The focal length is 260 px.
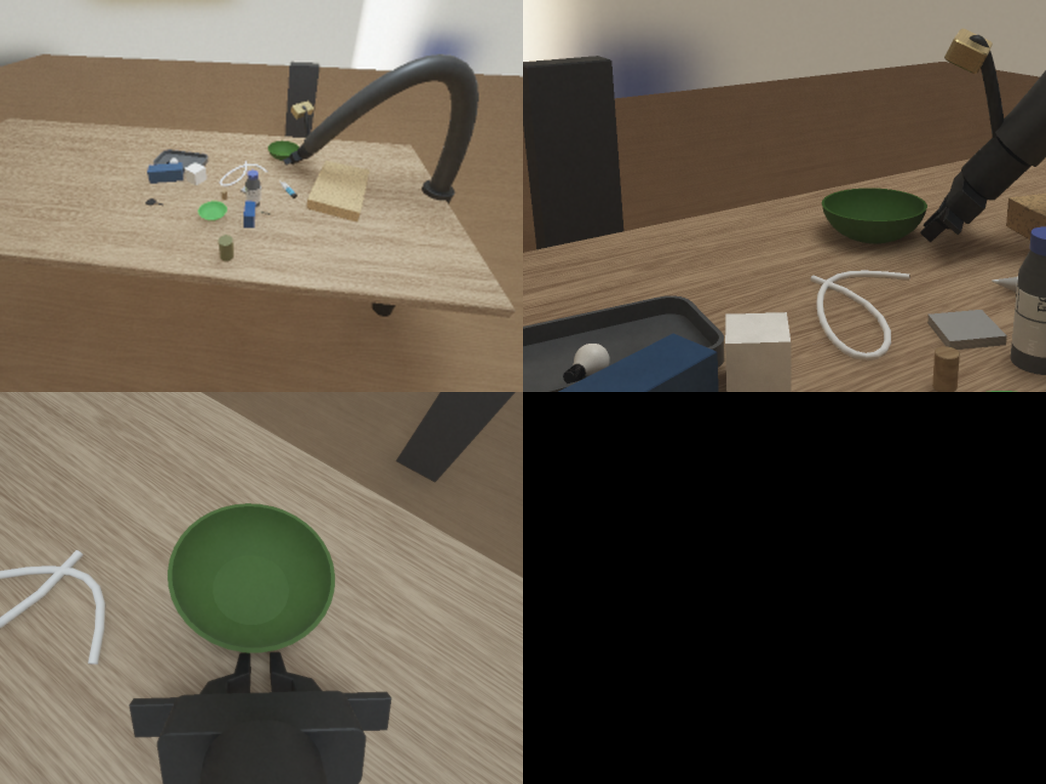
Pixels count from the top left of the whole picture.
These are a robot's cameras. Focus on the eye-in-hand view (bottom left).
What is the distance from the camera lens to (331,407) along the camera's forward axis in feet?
4.622

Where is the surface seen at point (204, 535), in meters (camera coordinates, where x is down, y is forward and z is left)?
(-0.042, 0.206, 0.046)

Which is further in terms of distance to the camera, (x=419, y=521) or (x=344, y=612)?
(x=419, y=521)

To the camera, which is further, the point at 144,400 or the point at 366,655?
the point at 144,400

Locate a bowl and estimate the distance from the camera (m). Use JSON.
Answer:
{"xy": [251, 578], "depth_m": 0.219}

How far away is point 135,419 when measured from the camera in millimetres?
294

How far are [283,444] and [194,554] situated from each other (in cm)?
18.3

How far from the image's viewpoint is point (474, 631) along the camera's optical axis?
220 millimetres

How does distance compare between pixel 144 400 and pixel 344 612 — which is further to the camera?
pixel 144 400

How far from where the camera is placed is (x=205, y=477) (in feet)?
0.874

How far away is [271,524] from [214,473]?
10.2 cm

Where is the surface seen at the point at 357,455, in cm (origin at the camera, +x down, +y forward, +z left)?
(-65.3, 127.0, -46.8)

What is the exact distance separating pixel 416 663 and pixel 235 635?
0.144 meters

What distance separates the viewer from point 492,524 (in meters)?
1.154

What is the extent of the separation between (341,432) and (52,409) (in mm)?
1365

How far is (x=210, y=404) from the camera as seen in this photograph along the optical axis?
31.5 cm

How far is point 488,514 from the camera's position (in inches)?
46.27

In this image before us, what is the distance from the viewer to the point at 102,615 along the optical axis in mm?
195
